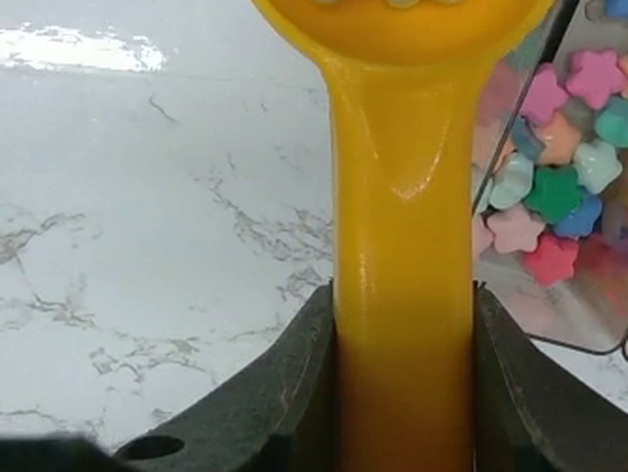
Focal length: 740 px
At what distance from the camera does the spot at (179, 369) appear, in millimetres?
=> 321 mm
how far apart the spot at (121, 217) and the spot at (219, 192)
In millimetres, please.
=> 37 mm
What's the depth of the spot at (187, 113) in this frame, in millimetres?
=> 276 mm
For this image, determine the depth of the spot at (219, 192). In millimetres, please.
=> 290 mm
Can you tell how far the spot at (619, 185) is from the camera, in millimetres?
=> 290 mm
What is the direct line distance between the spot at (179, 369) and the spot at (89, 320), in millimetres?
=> 42 mm
